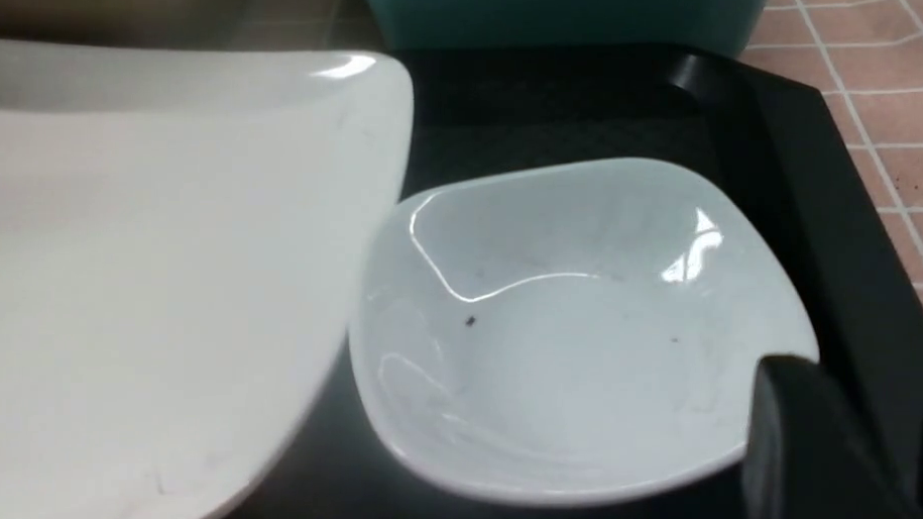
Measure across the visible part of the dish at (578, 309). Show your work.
True size ≈ 13.0 cm
Opposite edges: (353, 370), (799, 301)
Apparent size = √((799 - 353)² + (370 - 301)²) = 451 px
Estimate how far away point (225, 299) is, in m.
0.316
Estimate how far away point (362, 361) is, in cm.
26.4
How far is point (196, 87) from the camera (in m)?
0.403
